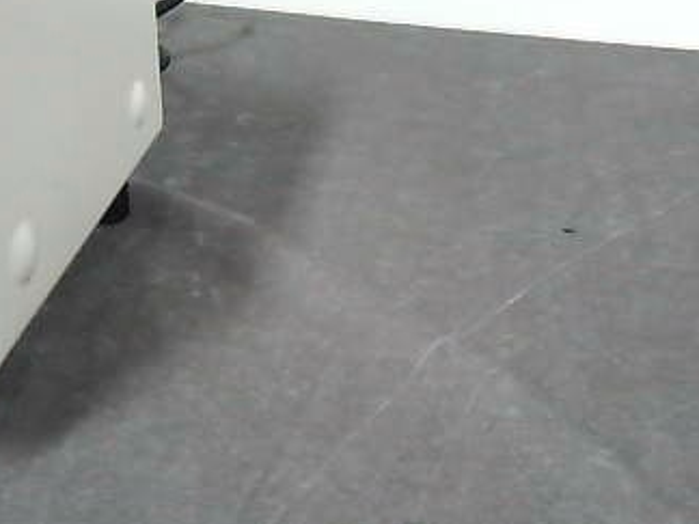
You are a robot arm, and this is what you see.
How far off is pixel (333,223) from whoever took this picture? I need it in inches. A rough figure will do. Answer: Close to 17 inches.
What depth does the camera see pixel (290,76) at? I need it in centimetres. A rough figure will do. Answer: 59 centimetres.
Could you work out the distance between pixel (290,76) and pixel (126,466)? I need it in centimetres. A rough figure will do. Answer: roughly 34 centimetres
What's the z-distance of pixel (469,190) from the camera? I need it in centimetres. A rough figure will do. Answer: Pixel (469,190) sits about 47 centimetres away.
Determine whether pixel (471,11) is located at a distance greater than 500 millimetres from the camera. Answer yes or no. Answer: Yes
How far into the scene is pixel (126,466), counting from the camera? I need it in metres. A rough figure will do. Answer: That's 0.29 metres.
